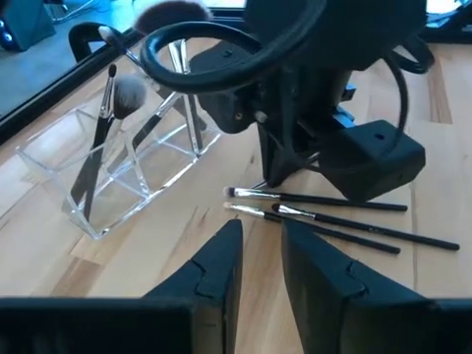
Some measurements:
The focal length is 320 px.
If the image were spun a whole turn in its own plane, would the brush handle at column 333, row 220 lie to the right or left of the silver ferrule at column 244, row 209?

right

From the camera's viewpoint, should the silver ferrule at column 244, row 209 be moved left or right to close the sideways gap to the brush handle at column 333, row 220?

right

